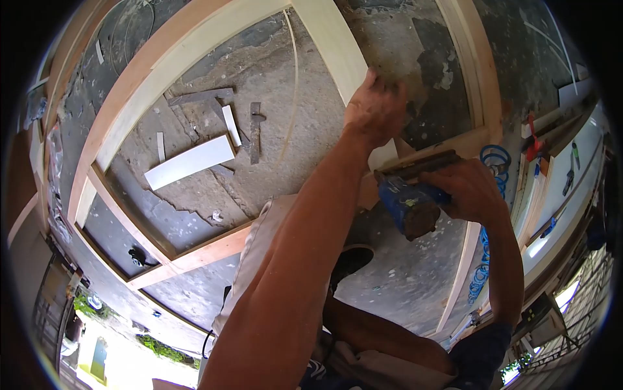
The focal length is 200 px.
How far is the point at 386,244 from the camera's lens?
54.5cm

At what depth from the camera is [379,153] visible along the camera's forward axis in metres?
0.343

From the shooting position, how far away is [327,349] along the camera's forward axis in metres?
0.296

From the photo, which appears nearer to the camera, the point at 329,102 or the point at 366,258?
the point at 329,102

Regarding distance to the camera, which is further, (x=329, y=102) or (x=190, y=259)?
(x=190, y=259)

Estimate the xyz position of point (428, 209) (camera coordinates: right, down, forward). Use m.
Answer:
(0.146, 0.004, 0.224)

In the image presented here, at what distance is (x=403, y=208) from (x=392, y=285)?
1.865 ft

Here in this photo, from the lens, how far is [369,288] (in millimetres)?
683

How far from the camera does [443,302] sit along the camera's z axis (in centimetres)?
90.5

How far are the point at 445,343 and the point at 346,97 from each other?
3139mm

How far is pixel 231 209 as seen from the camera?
45.0cm

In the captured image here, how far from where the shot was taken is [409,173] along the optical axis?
1.058 ft

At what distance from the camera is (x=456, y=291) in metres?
0.799

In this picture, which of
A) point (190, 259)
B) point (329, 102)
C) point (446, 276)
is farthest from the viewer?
point (446, 276)

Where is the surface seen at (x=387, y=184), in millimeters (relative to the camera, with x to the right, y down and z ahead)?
(113, -32, 288)

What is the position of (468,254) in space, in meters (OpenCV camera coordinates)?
(0.608, 0.187, 0.597)

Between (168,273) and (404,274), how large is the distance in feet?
2.742

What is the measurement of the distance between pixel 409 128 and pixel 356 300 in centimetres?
65.1

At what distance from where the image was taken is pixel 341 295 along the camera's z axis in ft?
2.279

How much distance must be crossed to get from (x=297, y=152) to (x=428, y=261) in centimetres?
59.1

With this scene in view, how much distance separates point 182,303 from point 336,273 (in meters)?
0.792

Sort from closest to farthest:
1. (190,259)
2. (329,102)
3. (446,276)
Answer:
(329,102), (190,259), (446,276)

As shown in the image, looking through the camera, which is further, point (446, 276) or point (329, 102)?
point (446, 276)
